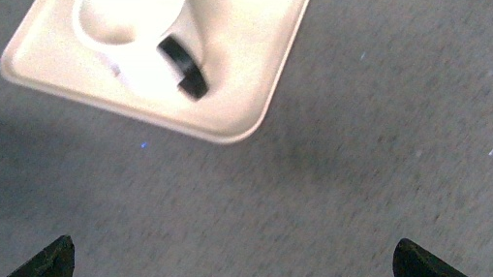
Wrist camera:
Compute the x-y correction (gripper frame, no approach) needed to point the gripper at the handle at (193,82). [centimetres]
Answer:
1.7 centimetres left, 3.1 centimetres down.
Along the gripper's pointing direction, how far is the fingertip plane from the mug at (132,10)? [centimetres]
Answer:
31.5 centimetres.
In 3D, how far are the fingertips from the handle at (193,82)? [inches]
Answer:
9.1 inches.
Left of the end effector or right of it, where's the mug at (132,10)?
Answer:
Left.
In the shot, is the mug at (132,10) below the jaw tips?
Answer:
No.
